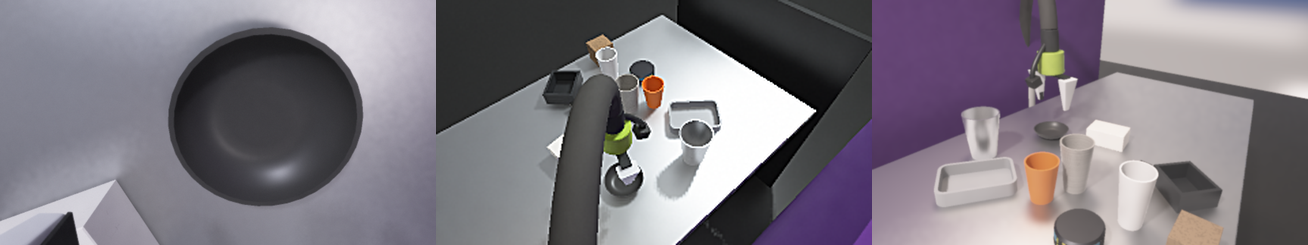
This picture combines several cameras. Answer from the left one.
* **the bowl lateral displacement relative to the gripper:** 1.2 centimetres right
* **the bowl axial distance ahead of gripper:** 9.3 centimetres
